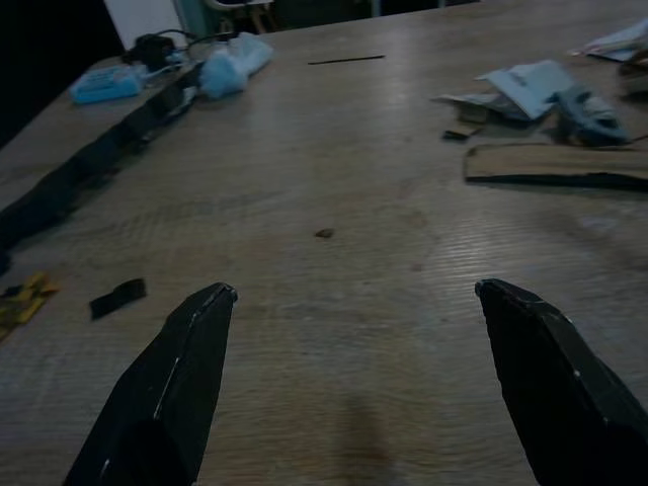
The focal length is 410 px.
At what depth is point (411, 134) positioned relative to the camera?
1.143ft

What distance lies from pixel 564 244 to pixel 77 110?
53.3 centimetres

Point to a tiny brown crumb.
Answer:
(324, 233)

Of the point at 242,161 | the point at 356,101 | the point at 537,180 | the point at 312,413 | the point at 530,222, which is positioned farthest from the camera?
the point at 356,101

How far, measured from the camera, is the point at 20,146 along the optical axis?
17.43 inches

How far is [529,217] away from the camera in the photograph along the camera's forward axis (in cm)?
25.1

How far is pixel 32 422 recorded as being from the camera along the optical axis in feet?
0.629

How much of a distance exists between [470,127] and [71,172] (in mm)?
324

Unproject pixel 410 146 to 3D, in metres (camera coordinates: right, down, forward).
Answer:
(0.064, -0.076, 0.334)

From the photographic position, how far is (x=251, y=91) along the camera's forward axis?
0.473 meters

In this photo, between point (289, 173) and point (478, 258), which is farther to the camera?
point (289, 173)

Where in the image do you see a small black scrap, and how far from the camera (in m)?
(117,296), 0.248 m

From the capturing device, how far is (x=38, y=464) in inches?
6.96

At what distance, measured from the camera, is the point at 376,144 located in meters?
0.344

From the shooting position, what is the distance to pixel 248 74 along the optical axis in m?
0.498

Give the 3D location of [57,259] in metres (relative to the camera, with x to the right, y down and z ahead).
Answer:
(-0.186, 0.013, 0.284)

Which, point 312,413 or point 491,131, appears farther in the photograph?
point 491,131

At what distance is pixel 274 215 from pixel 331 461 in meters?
0.167

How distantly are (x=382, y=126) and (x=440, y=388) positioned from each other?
0.251 meters
